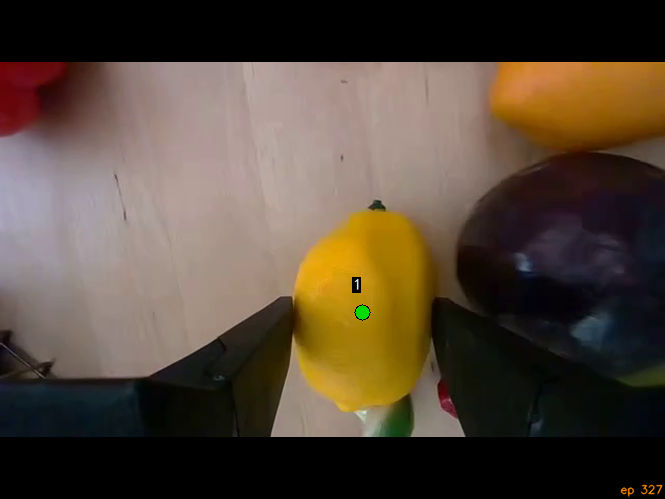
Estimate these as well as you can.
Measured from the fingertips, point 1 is 1.2 centimeters away.
